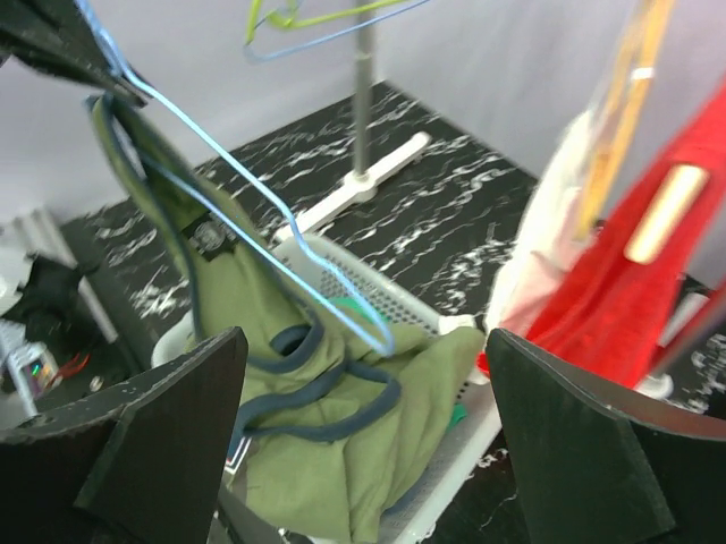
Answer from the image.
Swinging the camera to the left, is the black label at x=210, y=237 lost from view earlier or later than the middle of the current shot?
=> Later.
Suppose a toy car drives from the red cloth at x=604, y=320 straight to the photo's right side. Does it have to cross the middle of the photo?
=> No.
